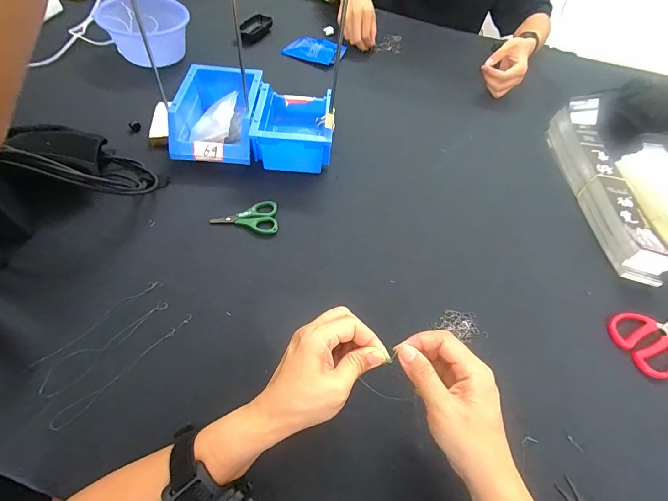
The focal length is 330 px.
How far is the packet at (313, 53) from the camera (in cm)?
77.8
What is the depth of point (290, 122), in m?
0.523
